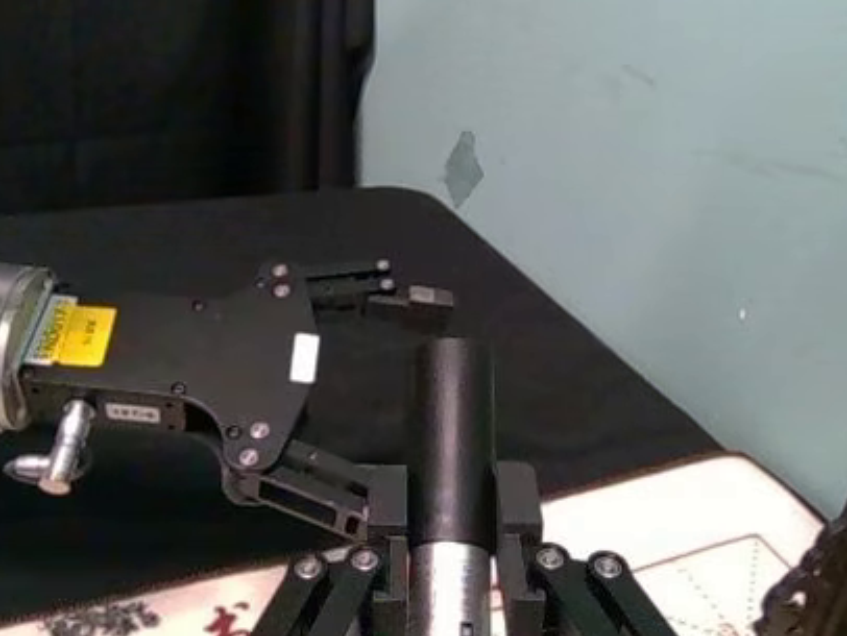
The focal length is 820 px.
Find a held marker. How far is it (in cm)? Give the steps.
Pixel: (453, 422)
Edges: (409, 496), (492, 498)
Size in pixels = sqrt((492 - 409)^2 + (498 - 496)^2) = 83 px
Actual size ≈ 1.6 cm
Depth = focal length * actual size / size in pixels = 820 * 1.6 / 83 = 15.8 cm
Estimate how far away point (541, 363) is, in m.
0.533
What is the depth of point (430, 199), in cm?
74.3
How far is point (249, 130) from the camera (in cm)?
92.4
